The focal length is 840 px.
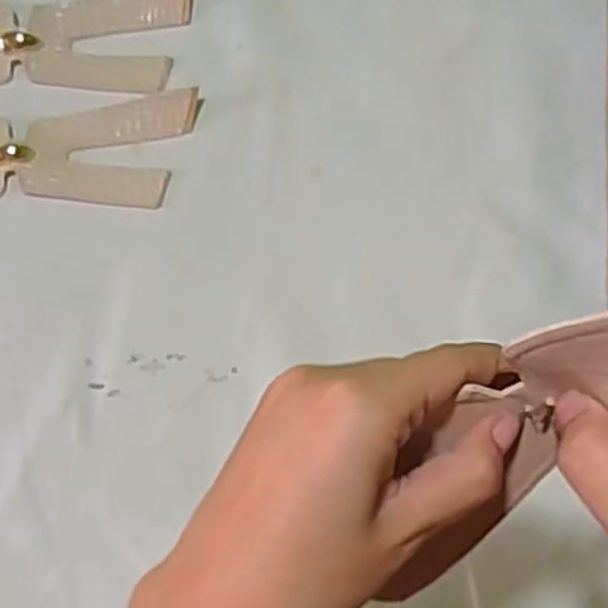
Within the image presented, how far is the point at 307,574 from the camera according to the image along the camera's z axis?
22.3 centimetres

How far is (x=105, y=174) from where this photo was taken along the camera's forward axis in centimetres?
57.2

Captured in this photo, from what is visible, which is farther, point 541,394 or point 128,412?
point 128,412

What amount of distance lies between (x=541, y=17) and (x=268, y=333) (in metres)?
0.274

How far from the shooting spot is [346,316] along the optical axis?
54.9 cm

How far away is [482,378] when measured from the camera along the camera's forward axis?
0.834 feet

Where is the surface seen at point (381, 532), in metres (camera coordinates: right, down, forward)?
(0.022, 0.065, 0.231)

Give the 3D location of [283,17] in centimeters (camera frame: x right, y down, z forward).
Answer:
(-1.3, -18.5, 59.9)

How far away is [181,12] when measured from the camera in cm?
60.6

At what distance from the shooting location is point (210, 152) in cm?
57.0

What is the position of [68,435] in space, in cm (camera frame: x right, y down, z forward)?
(-14.7, 8.4, 51.9)

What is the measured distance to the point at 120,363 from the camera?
0.533m

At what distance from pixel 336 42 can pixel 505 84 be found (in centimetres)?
11.5

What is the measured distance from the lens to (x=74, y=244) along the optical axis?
55.5 cm

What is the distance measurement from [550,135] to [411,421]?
0.373 meters

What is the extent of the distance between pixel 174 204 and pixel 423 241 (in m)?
0.162

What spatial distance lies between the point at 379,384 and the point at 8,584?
14.25 inches

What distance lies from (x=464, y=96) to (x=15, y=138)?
0.295 m

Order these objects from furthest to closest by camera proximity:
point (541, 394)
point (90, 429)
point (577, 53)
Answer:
point (577, 53) → point (90, 429) → point (541, 394)

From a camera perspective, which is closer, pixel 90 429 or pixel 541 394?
pixel 541 394

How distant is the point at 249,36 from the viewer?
1.963ft

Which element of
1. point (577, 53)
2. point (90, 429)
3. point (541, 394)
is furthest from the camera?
point (577, 53)
